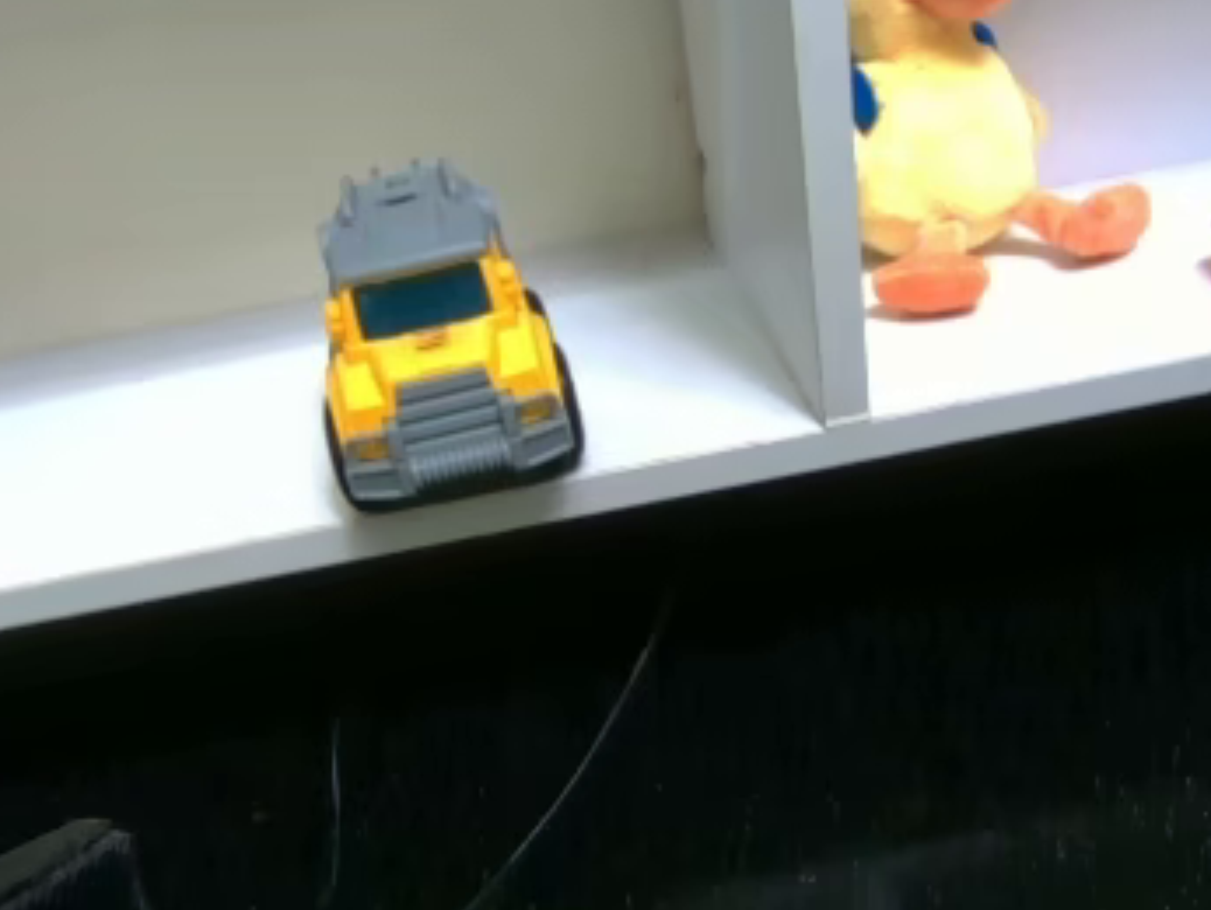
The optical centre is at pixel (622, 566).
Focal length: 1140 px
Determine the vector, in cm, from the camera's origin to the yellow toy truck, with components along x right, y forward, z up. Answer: (-4.4, 27.6, 5.6)
